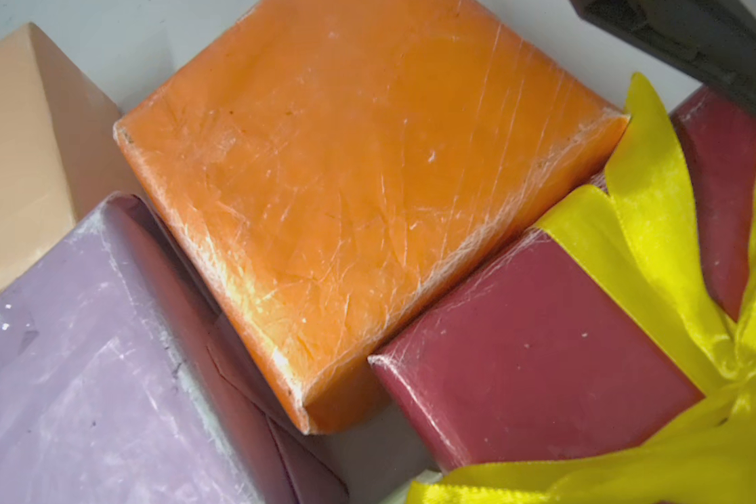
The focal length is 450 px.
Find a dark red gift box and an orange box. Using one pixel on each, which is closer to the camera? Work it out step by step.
Dark red gift box: pixel (523, 372), depth ≈ 12.8 cm
Orange box: pixel (370, 135), depth ≈ 15.3 cm
Depths: 12.8 < 15.3
Closer to the camera: dark red gift box
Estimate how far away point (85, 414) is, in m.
0.15
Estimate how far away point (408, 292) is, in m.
0.14
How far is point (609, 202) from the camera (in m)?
0.14
